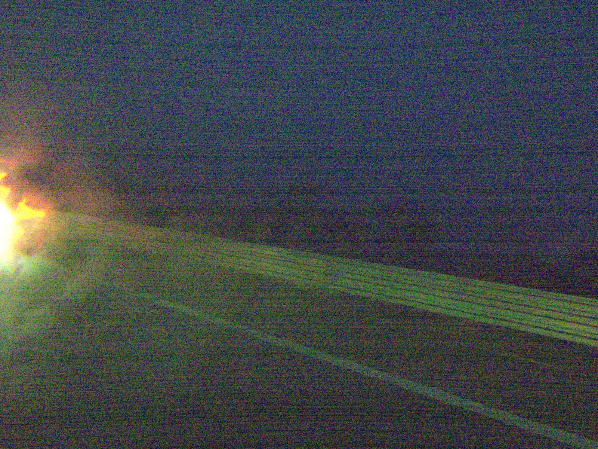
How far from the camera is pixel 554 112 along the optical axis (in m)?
1.52

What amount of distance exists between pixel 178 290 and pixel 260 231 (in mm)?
45235

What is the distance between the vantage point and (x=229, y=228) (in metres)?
57.6

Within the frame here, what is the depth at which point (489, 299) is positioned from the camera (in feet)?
21.8

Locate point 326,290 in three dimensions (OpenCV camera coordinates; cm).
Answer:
(72, 161, 933)

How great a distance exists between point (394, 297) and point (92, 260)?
858 centimetres

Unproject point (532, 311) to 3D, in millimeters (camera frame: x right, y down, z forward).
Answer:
(4057, 1456, 6222)

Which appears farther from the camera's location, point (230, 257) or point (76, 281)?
point (230, 257)

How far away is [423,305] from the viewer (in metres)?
7.28

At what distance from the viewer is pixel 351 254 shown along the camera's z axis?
8.36 metres

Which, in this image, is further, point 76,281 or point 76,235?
point 76,235

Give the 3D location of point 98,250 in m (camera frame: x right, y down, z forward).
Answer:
(-7.13, 0.92, 13.42)

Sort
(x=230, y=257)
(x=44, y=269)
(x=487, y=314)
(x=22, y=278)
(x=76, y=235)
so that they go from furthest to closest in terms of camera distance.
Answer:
(x=76, y=235)
(x=230, y=257)
(x=44, y=269)
(x=22, y=278)
(x=487, y=314)

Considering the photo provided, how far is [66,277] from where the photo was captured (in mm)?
8070

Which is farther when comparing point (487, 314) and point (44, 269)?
point (44, 269)

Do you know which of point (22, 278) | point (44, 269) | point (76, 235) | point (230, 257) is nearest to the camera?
point (22, 278)

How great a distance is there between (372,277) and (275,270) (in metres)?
2.67

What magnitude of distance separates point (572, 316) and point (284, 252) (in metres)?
6.05

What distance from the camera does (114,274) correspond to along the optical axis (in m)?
9.18

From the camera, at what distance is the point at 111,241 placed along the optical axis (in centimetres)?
1384

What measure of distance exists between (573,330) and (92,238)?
15480 mm

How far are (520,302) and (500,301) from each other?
33 cm

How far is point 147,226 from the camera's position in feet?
41.8
